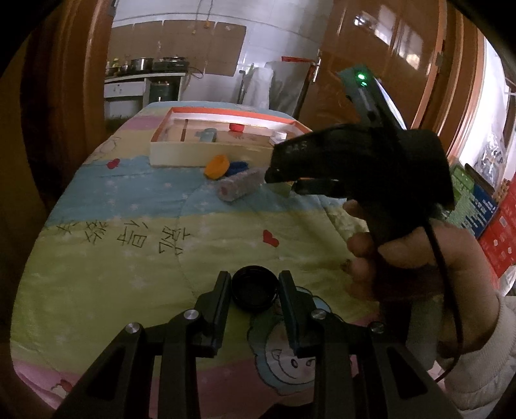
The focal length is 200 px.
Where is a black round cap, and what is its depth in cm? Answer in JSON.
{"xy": [255, 288], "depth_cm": 12.1}
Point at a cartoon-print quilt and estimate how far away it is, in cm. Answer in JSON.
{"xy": [129, 206], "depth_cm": 15.6}
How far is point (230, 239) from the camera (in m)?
0.159
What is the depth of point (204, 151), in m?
0.219
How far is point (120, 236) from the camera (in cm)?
13.1
